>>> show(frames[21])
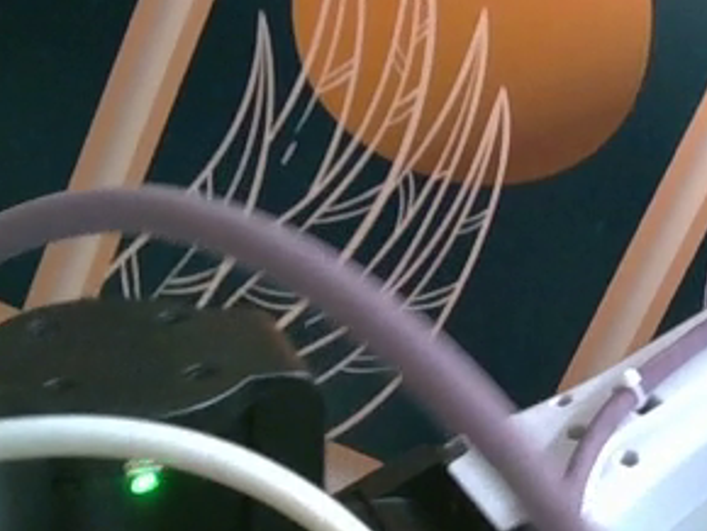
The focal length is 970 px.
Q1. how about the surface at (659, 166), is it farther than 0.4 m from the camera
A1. Yes.

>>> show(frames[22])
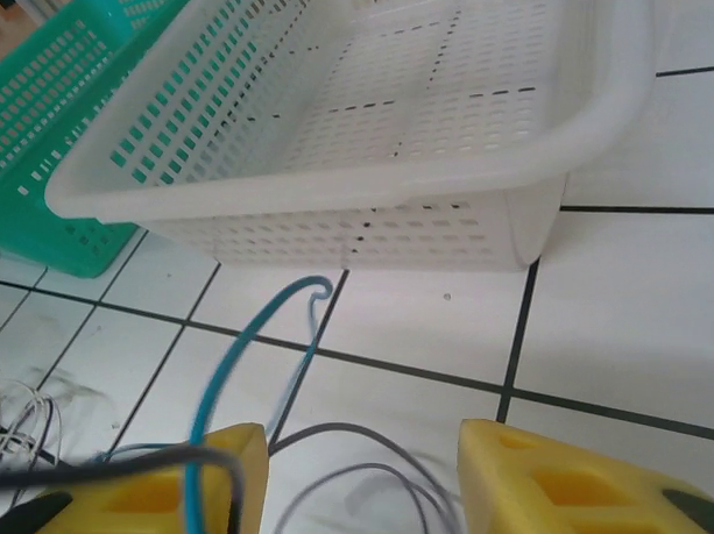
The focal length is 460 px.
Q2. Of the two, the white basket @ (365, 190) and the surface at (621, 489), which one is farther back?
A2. white basket @ (365, 190)

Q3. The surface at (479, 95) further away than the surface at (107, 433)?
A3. Yes.

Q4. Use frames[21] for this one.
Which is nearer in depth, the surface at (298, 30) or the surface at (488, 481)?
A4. surface at (488, 481)

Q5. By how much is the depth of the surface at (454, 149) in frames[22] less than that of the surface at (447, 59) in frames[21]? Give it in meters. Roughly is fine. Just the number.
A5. 0.34

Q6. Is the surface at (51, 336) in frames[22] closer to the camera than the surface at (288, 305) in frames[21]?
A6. Yes.

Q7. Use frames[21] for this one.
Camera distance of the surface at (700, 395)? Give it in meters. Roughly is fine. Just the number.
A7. 0.27

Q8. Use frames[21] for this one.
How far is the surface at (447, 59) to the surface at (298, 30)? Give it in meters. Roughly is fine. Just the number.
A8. 0.10

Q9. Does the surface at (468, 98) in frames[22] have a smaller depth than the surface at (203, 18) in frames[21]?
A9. Yes.

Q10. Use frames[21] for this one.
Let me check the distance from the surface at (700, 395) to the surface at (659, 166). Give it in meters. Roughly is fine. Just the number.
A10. 0.37

